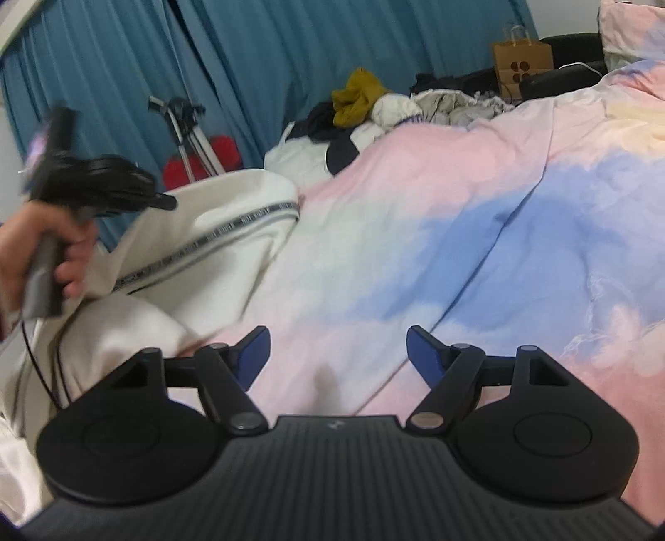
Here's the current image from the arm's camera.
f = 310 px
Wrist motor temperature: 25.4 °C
Input: Work out how far the brown paper bag located at (x=522, y=62) is from pixel (x=289, y=106).
Output: 1119 mm
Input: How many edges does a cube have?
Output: A cube has 12 edges.
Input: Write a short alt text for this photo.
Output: A black gripper faces a rumpled, pastel-coloured bedspread, while a hand at the left holds a dark device.
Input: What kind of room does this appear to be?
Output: It looks like a bedroom, with a bed covered in pastel bedding.
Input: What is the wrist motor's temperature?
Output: 25.4 °C
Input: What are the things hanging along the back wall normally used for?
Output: Curtains are normally used to block light and give privacy.
